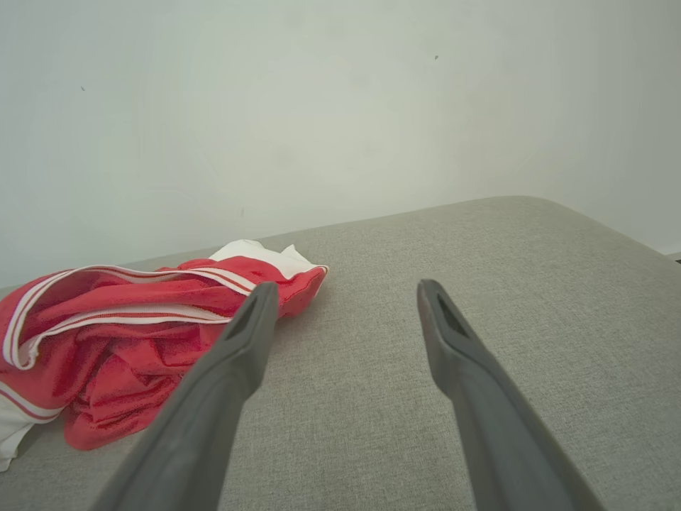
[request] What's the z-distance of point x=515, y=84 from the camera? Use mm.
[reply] Somewhere near 611 millimetres.
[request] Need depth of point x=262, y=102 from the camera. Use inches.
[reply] 24.1 inches or so.
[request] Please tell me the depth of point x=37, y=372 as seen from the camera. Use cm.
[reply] I'd estimate 22.2 centimetres.
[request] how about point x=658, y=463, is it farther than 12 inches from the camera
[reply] No.
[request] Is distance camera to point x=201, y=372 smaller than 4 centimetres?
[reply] No.
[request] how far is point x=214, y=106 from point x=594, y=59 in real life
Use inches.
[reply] Roughly 26.2 inches in a straight line.
